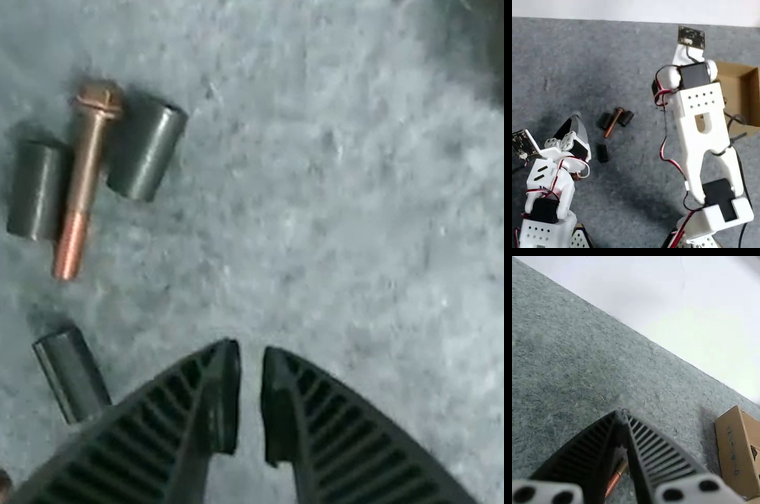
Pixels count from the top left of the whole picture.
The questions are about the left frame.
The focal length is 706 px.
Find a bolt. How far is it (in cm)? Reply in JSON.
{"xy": [83, 175], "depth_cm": 25.1}
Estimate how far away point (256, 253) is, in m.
0.26
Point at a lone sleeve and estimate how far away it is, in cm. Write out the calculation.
Position in the image: (71, 374)
Opposite edges: (49, 383), (95, 362)
Size in pixels = √((95 − 49)² + (383 − 362)²) = 51 px
Actual size ≈ 1.8 cm
Depth = focal length × actual size / size in pixels = 706 × 1.8 / 51 = 24.9 cm
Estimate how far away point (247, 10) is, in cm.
24.3
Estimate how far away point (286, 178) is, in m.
0.25
